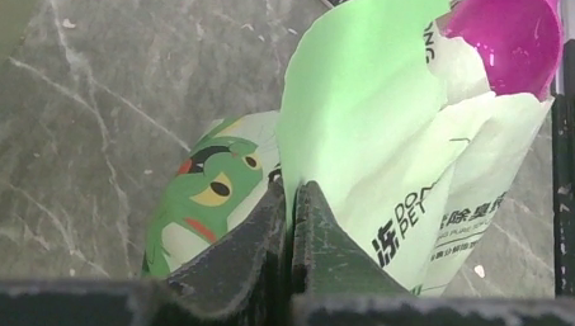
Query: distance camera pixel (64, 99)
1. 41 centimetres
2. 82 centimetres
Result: 1.
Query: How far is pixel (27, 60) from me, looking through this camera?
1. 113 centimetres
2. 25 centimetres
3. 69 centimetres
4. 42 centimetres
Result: 4.
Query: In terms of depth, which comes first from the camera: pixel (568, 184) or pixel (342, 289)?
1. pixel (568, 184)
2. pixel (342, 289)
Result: 2.
